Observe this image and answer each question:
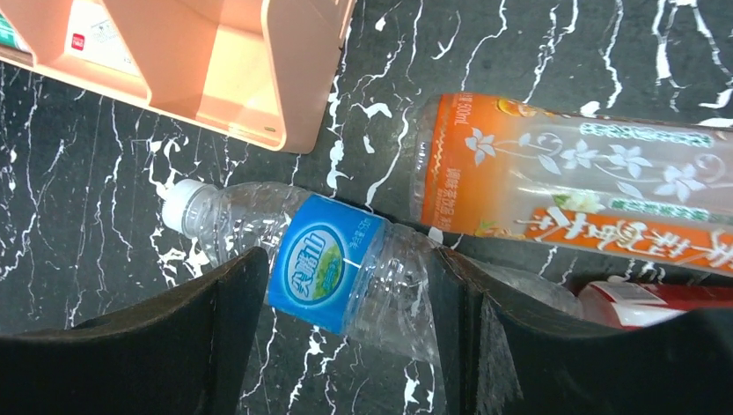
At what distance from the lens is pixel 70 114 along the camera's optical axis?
268mm

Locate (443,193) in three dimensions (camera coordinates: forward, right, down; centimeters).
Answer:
(15.4, 3.1, -0.6)

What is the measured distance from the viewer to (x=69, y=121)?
0.27 metres

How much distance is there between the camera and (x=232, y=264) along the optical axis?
11.9 cm

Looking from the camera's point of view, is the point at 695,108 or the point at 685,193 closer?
the point at 685,193

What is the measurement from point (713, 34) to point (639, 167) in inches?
4.05

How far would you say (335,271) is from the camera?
17.1cm

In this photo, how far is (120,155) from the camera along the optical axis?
262 mm

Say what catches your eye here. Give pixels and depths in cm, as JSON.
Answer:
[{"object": "red-labelled bottle", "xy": [646, 304], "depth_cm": 15.5}, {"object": "orange juice bottle", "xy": [575, 184], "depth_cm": 14.5}]

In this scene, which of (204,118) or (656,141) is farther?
(204,118)

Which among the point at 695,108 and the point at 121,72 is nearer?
the point at 695,108

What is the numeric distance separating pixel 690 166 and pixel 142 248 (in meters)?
0.31

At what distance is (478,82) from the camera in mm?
208

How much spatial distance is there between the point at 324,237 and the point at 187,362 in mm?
99

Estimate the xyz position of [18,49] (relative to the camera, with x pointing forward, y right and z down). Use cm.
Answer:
(23.7, -21.6, -9.8)

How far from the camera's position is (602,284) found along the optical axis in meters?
0.18

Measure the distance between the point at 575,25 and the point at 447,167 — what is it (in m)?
0.12

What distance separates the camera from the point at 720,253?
14.1 cm
